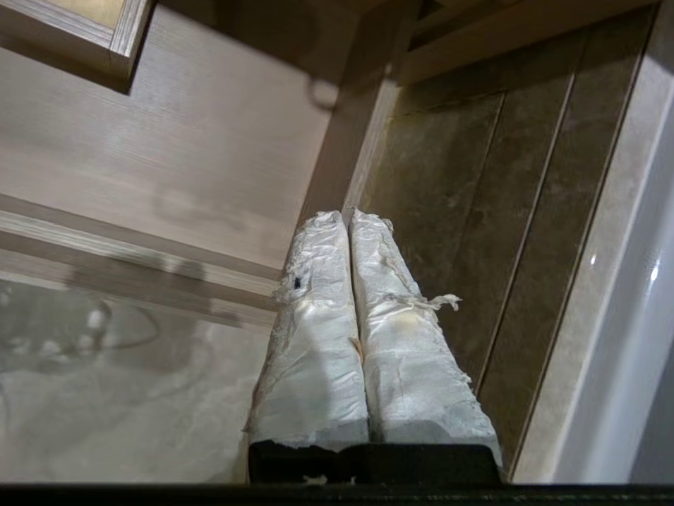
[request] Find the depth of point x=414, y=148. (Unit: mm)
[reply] 600 mm
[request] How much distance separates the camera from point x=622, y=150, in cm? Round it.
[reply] 37 cm
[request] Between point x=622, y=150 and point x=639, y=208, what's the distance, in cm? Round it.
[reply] 5 cm
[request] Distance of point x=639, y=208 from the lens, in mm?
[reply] 372 mm
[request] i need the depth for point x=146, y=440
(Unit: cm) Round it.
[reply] 80 cm
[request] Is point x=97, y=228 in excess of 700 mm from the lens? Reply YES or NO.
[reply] NO
